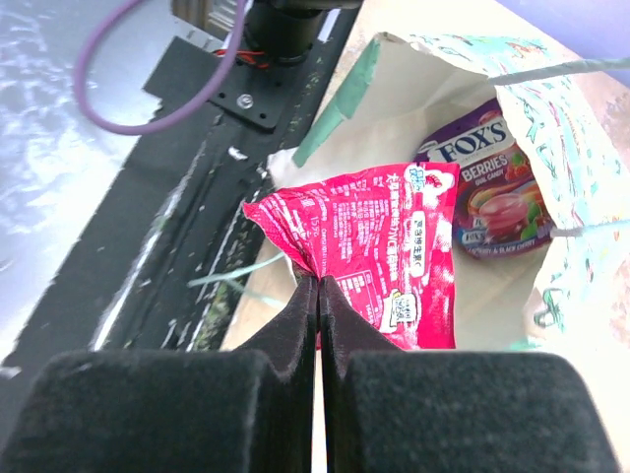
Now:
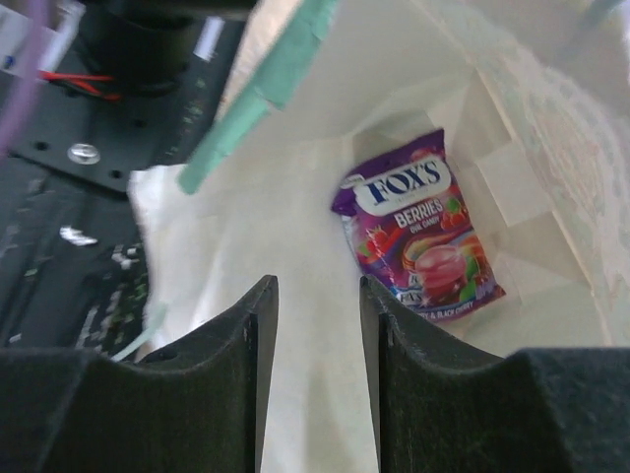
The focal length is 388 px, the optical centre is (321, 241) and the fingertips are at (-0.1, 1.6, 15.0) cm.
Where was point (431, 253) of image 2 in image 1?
[495, 201]
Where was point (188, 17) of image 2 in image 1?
[318, 8]
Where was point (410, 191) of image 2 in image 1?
[477, 151]
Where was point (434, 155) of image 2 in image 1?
[501, 115]
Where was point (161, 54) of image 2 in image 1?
[297, 36]
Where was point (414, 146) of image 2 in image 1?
[483, 110]
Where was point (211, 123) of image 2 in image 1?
[324, 91]
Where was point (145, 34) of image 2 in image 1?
[289, 23]
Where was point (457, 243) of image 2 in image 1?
[520, 191]
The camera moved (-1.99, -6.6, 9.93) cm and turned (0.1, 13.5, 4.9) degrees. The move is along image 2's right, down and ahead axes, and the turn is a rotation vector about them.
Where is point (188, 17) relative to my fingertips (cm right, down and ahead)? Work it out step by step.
Same point in image 1: (318, 8)
Lens distortion: small, but the shift is too small to rely on once the turn is undone
Depth by eye: about 20.5 cm
Right of the camera: about -7.1 cm
Down from the camera: about -12.0 cm
Offset = (right, down, depth) - fingertips = (-7.1, -12.0, 20.5) - (-0.1, 1.6, 15.0) = (-7.0, -13.6, 5.5) cm
Between the fingers? no
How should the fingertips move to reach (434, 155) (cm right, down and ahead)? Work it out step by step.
Same point in image 1: (501, 115)
Lens distortion: small
Without the rotation = (501, 115) rotated by (-0.1, -13.5, -4.9) degrees = (389, 115)
Shift in x = 389 - 434 = -45 px
Pixels from centre = 389 - 321 = 68 px
Depth = (focal length * move right - pixels from centre * move ahead) / shift = (388 * (-1.99) - 68 * 9.93) / (-45) = (-772.12 - 675.24) / (-45) = -1447.36 / (-45) = 32.2 cm
Right of the camera = (x - centre x) * depth / focal length = (434 - 321) * 32.2 / 388 = 9.4 cm
Down from the camera = (y - centre y) * depth / focal length = (155 - 241) * 32.2 / 388 = -7.1 cm
Offset = (right, down, depth) - fingertips = (9.4, -7.1, 32.2) - (-0.1, 1.6, 15.0) = (9.5, -8.7, 17.2) cm
Between the fingers? no
